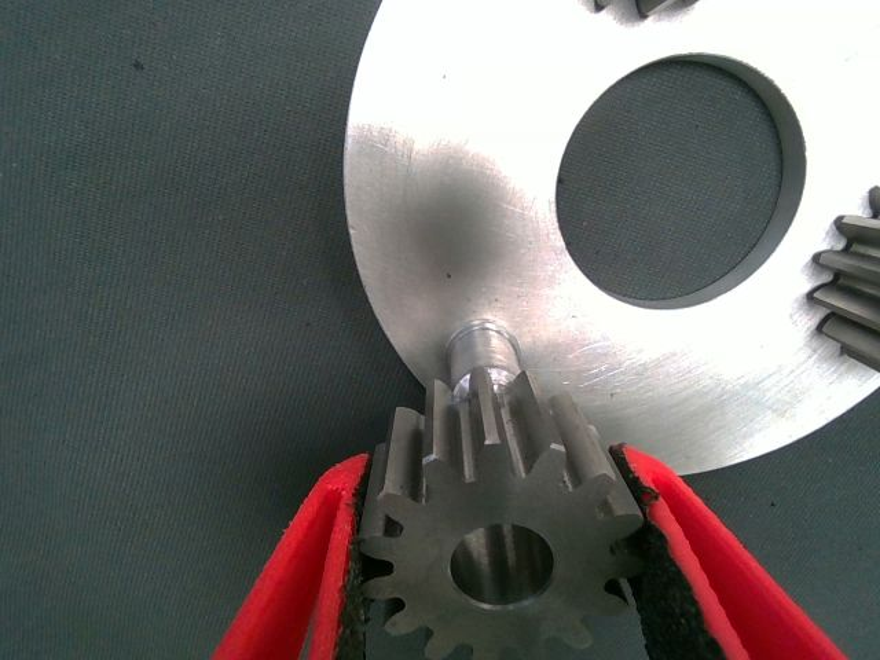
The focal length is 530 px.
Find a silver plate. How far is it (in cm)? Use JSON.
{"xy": [712, 377], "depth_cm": 12.0}
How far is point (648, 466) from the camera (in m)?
0.08
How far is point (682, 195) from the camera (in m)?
0.11
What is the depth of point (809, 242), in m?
0.11
